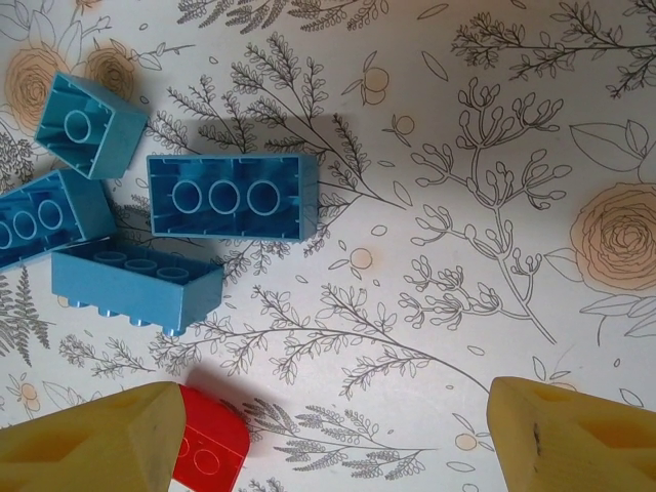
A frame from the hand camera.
In camera coordinates, the red lego @ 217,441 has a depth of 6.7 inches.
The left-right offset of the red lego @ 217,441 with respect to the end effector is 1.9 inches to the left.
